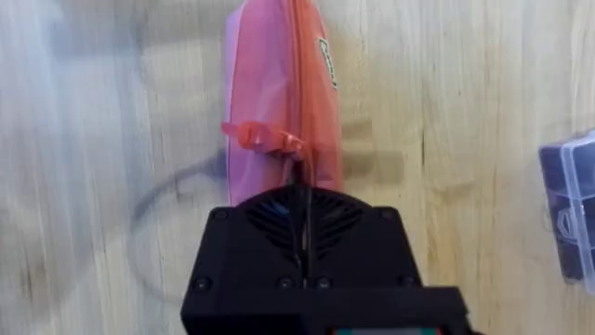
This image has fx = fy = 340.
The distance between the lens and the spot at (573, 257) is 0.295 metres.
Given the spot at (7, 99) and the spot at (249, 166), the farther one from the lens is the spot at (7, 99).
The Euclidean distance from the spot at (573, 257) to the spot at (144, 95) measures 0.388 metres.
The spot at (548, 167) is at a depth of 0.300 metres.
From where the picture was taken, the spot at (144, 95) is about 0.275 metres away.
The image puts the spot at (408, 164) at a depth of 0.297 metres.
